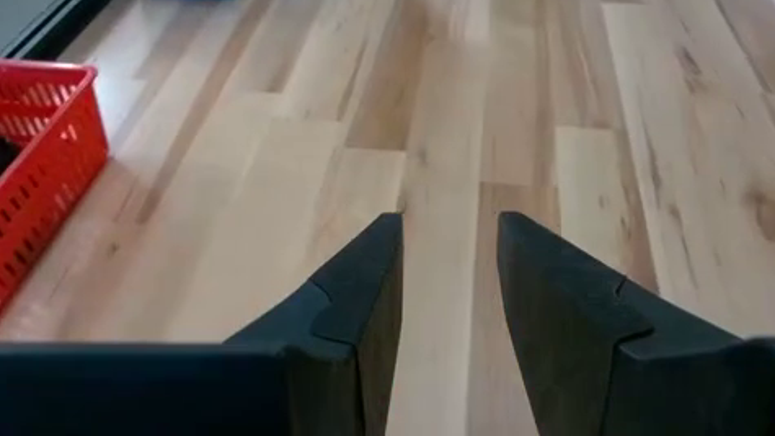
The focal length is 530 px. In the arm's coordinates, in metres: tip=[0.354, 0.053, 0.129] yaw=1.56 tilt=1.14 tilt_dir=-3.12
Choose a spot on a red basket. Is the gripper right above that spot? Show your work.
Red basket: at (30, 100)
Where the gripper would land: below the image
Offset right in the image: about -0.237 m
Offset up in the image: about 0.170 m
Image right, in the arm's axes = (cos(yaw), sin(yaw)) = (cos(1.56), sin(1.56)) = (0.011, 1.000)
Image up, in the arm's axes = (-sin(yaw), cos(yaw)) = (-1.000, 0.011)
Move = offset right * image right + offset up * image up = -0.237 * (0.011, 1.000) + 0.170 * (-1.000, 0.011) = (-0.173, -0.235) m
New position = tip + move = (0.354, 0.053) + (-0.173, -0.235) = (0.181, -0.182) m
Length of the move = sqrt((-0.173)^2 + (-0.235)^2) = 0.292 m
Lined up (within 0.02 m)? 0.292 >= 0.02, so no
